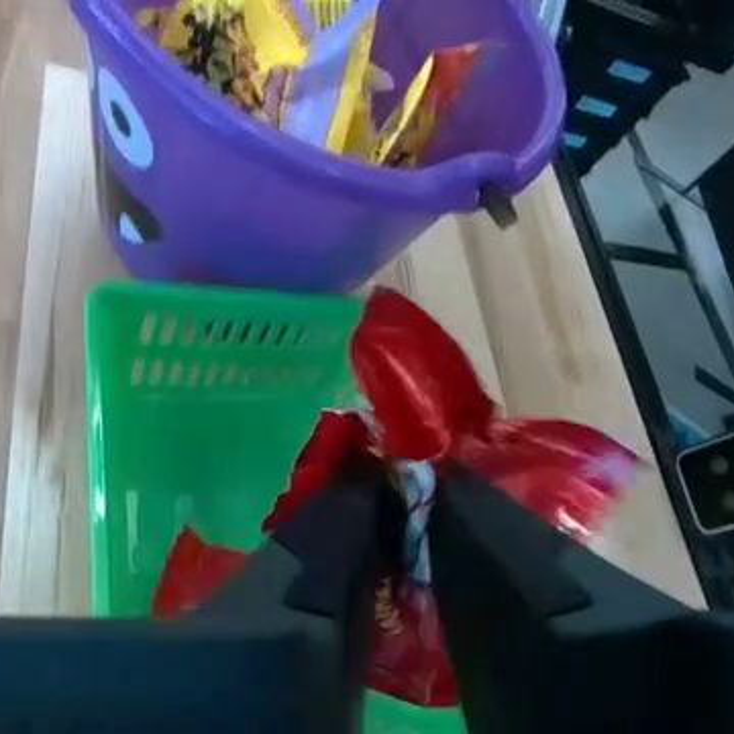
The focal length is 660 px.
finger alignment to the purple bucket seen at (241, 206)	left by 4.1 cm, up by 3.5 cm
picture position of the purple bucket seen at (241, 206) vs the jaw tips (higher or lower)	higher
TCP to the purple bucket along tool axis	10.2 cm
